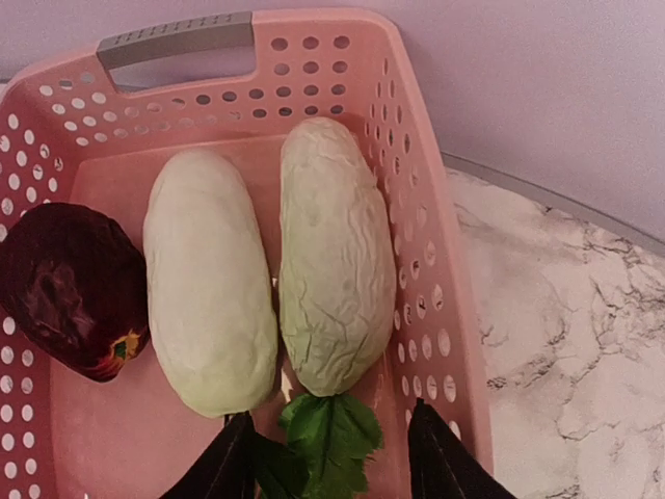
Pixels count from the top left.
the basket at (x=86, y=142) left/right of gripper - Left
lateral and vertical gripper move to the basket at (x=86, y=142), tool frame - Left: 0.151 m; up: 0.065 m
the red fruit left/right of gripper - Left
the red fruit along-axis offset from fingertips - 0.041 m
